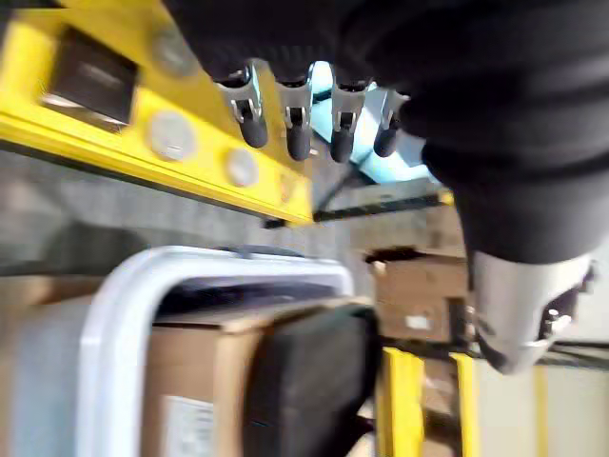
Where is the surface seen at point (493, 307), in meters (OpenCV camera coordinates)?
(0.051, 0.017, 0.083)

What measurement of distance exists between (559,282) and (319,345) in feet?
0.814

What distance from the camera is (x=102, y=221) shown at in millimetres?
623

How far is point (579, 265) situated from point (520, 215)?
21 millimetres

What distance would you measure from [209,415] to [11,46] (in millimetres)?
501

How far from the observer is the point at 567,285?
0.236 ft

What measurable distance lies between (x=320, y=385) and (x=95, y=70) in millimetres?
526

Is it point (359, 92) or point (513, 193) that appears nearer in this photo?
point (513, 193)

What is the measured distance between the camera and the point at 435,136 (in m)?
0.065

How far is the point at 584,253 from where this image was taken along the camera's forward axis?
66 millimetres

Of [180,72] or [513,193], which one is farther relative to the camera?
[180,72]

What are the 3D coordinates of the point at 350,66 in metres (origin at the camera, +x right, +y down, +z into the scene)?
(0.009, -0.039, 0.065)

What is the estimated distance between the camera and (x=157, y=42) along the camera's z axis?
53.3 cm

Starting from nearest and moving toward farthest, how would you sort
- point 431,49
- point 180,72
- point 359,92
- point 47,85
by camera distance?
point 431,49
point 359,92
point 47,85
point 180,72

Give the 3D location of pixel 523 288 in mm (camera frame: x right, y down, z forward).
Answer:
(54, 11, 76)

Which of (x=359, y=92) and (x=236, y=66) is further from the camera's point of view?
(x=359, y=92)

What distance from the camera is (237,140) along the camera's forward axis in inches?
26.49

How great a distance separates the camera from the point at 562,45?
4.2 centimetres

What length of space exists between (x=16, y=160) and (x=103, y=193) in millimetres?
142

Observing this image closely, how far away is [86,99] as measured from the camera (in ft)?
1.361

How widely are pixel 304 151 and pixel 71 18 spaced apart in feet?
1.629

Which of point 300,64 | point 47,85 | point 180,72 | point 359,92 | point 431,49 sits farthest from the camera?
point 180,72

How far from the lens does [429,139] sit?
2.67 inches
